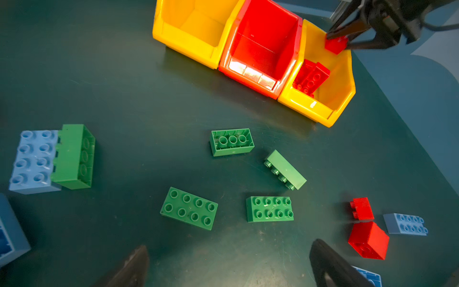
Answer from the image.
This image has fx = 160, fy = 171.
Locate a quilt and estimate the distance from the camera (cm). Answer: I can't answer that: there isn't a quilt in the photo.
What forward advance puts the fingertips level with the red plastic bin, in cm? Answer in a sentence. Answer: Looking down the gripper's axis, the fingertips are behind the red plastic bin by 25.2 centimeters.
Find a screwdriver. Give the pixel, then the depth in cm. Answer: I don't see the screwdriver anywhere in the frame.
